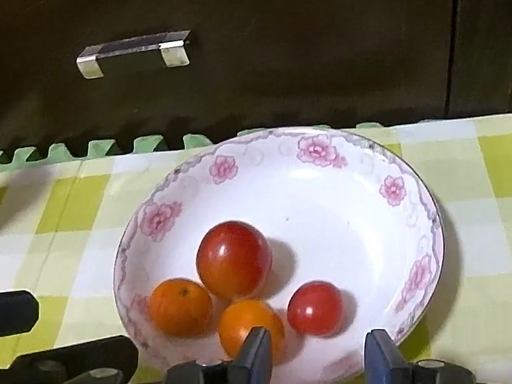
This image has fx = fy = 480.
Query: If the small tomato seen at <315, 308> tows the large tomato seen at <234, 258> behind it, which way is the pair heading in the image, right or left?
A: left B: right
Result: B
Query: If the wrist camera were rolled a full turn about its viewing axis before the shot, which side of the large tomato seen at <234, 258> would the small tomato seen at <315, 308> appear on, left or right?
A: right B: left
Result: A
